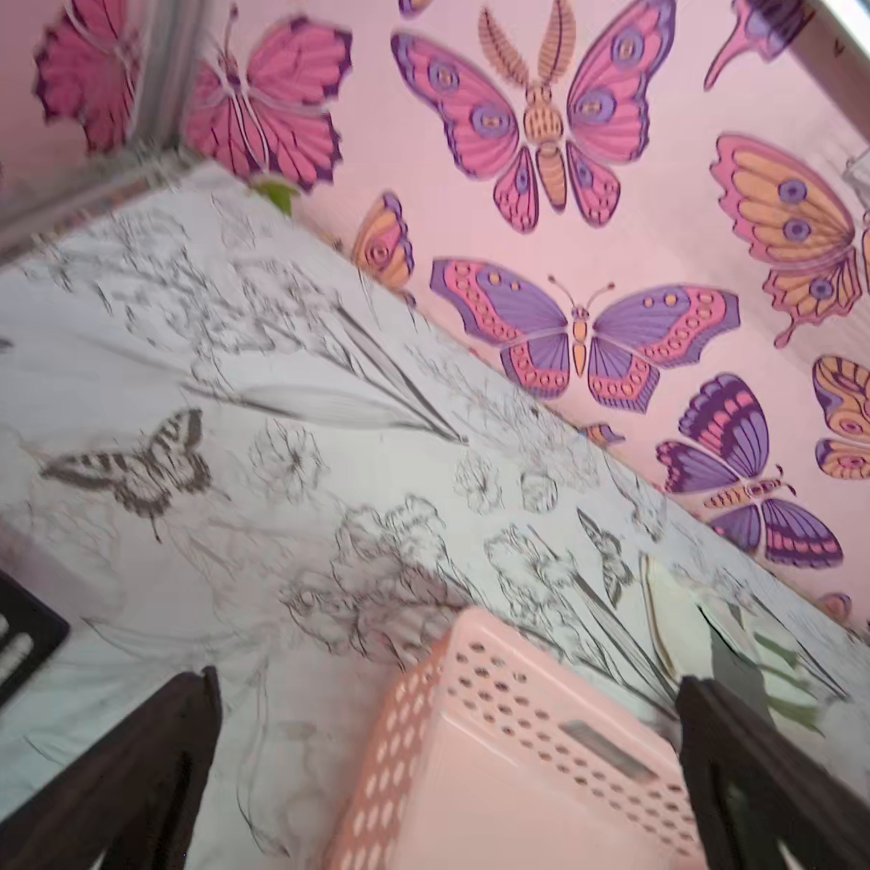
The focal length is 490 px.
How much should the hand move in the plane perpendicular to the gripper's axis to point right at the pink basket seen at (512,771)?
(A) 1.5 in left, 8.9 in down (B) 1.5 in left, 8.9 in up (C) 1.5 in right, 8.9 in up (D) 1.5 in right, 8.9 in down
D
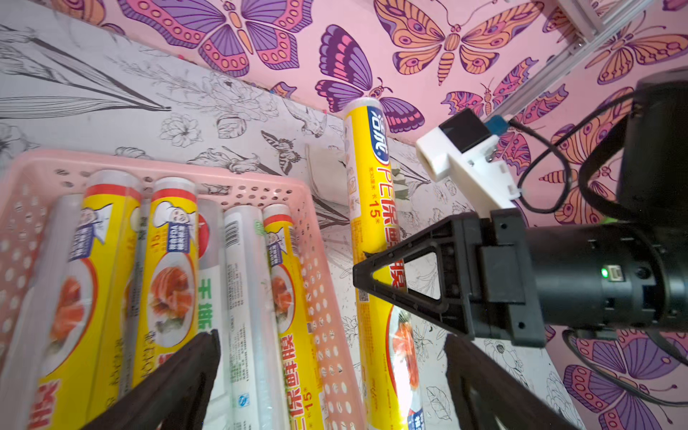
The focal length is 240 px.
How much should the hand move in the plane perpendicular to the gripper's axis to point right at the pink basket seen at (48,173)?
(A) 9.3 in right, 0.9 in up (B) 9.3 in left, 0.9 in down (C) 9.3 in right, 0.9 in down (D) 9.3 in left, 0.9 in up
D
